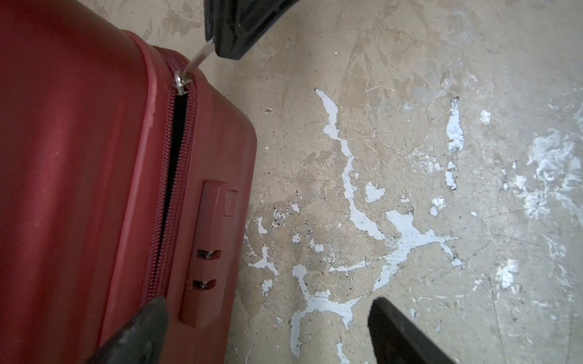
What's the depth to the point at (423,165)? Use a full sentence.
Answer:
The point at (423,165) lies at roughly 20.6 centimetres from the camera.
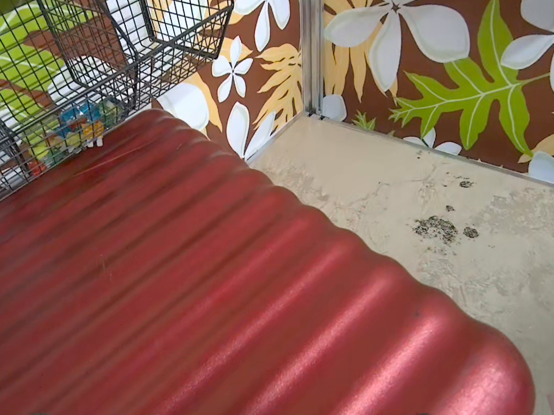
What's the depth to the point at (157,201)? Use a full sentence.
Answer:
The point at (157,201) lies at roughly 27.7 centimetres from the camera.
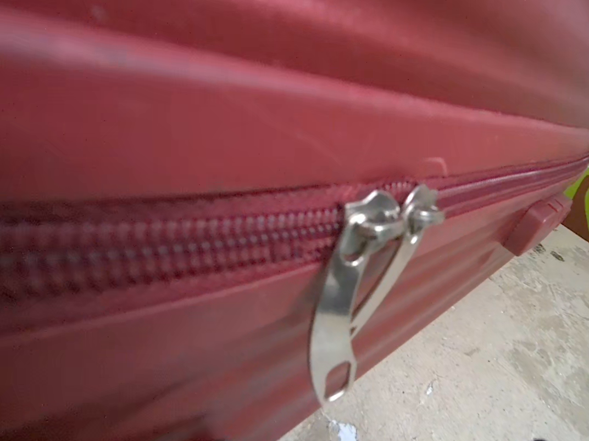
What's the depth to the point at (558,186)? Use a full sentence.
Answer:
The point at (558,186) lies at roughly 22.1 centimetres from the camera.
